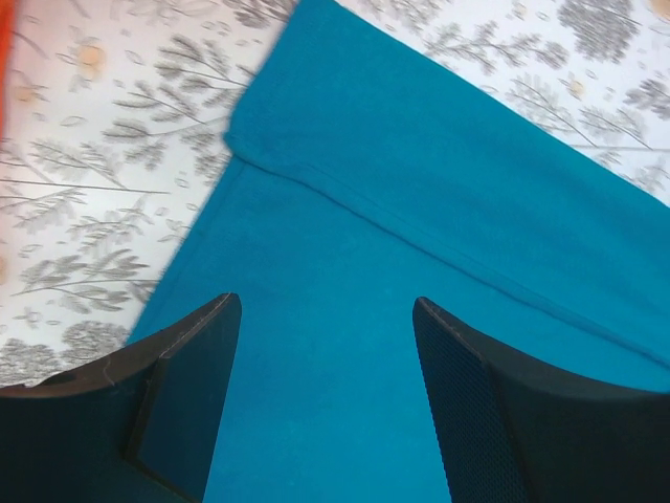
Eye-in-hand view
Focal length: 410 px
- Please report the distance between the lens and pixel (609, 42). [cm]
- 27.7cm.
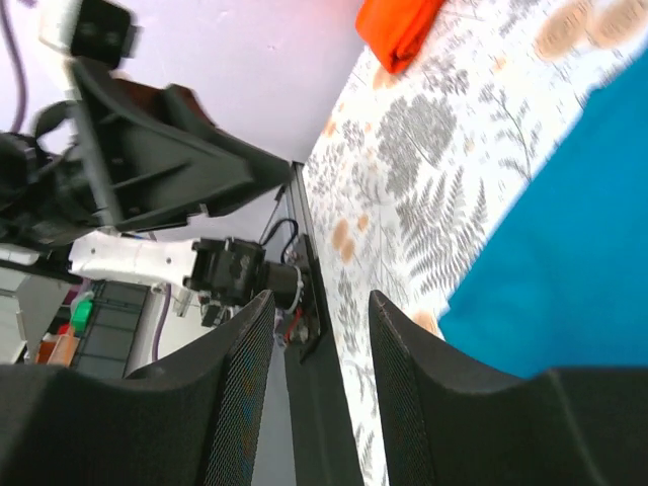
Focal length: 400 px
- Please report the distance between the lens and pixel (367, 316). [cm]
- 38.8cm.
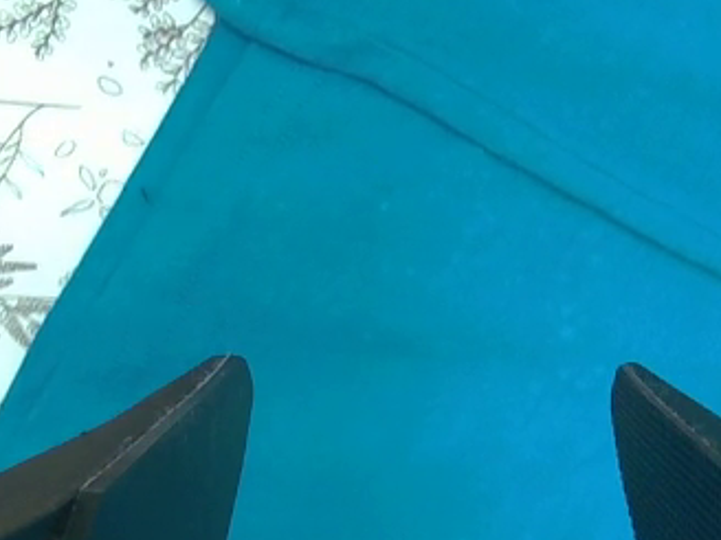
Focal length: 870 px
- Please report the distance between the lens and pixel (365, 77). [cm]
- 23.1cm.
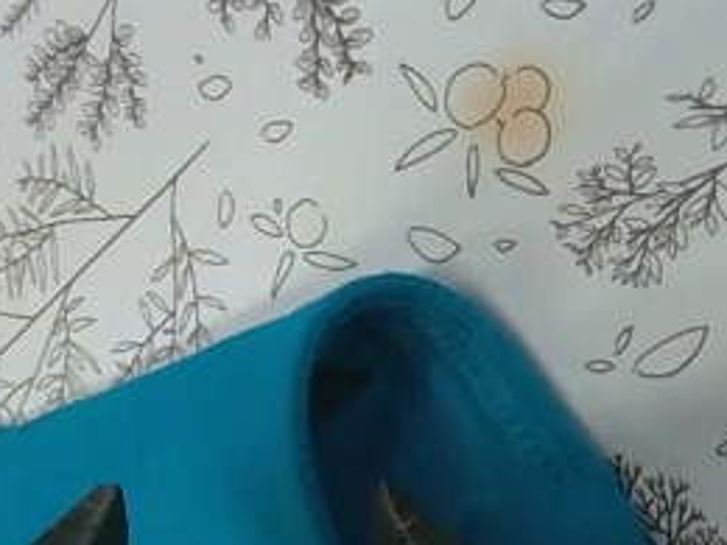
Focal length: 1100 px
- Please report the distance between the lens and pixel (381, 325). [cm]
- 16.6cm.
